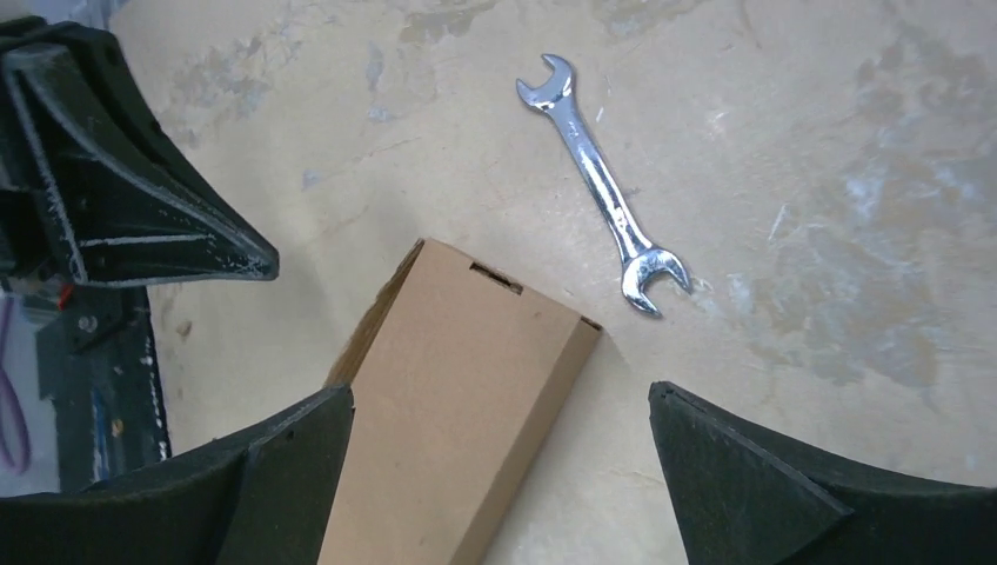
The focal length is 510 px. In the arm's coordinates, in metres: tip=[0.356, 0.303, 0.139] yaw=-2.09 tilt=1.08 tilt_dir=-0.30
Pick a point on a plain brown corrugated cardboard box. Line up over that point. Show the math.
Plain brown corrugated cardboard box: pixel (466, 353)
Where the gripper would land: (597, 391)
Offset right in the picture ≈ -0.050 m
Offset up in the picture ≈ 0.016 m
Picture right, in the arm's axes = (cos(yaw), sin(yaw)) = (cos(-2.09), sin(-2.09)) = (-0.496, -0.868)
Picture up, in the arm's axes = (-sin(yaw), cos(yaw)) = (0.868, -0.496)
Move = offset right × picture right + offset up × picture up = -0.050 × (-0.496, -0.868) + 0.016 × (0.868, -0.496) = (0.039, 0.035) m
New position = tip + move = (0.356, 0.303) + (0.039, 0.035) = (0.395, 0.338) m
Distance to move = √(0.039² + 0.035²) = 0.052 m
Lined up before moving (within 0.02 m)? 0.052 ≥ 0.02, so no
